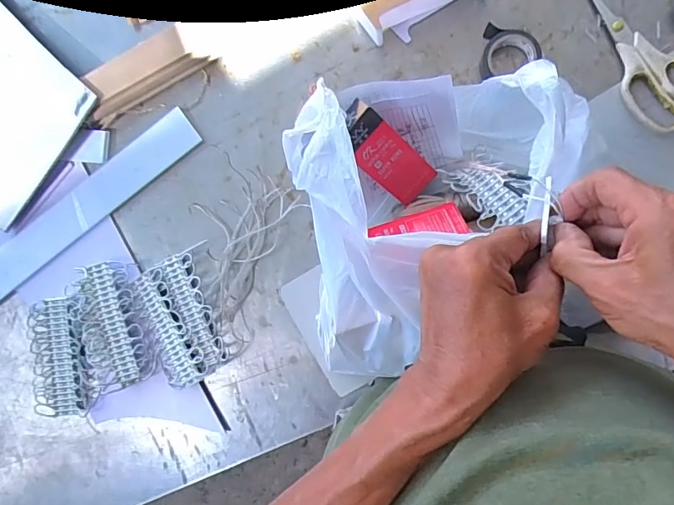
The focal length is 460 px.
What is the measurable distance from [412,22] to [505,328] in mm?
381

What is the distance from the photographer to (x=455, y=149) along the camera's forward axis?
1.600 feet

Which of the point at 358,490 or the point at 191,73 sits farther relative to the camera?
the point at 191,73

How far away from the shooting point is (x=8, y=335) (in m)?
0.576

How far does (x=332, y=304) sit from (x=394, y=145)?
0.162 meters

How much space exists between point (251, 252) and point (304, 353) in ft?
0.424

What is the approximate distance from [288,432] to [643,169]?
0.469 m

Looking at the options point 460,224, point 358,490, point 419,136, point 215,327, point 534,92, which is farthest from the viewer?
point 215,327

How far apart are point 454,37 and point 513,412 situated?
0.403 m

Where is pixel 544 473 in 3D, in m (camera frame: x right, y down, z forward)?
(0.109, 0.116, 0.243)

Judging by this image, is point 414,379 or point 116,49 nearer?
point 414,379

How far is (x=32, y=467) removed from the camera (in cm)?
56.8

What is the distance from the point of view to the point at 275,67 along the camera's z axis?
534mm

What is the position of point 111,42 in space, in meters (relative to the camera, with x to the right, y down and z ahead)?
(-0.274, -0.256, 0.563)

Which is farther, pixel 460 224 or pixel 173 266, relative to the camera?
pixel 173 266

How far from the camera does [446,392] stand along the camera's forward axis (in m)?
0.266

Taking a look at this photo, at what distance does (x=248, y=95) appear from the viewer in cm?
53.8

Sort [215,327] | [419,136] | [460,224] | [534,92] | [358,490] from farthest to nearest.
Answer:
[215,327], [419,136], [460,224], [534,92], [358,490]

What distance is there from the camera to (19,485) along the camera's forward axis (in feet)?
1.874

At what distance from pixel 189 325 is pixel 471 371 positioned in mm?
363

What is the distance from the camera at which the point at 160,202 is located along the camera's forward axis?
0.550 metres

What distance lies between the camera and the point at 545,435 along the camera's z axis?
0.810 feet

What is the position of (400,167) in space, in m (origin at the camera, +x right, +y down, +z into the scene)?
(0.063, -0.084, 0.457)
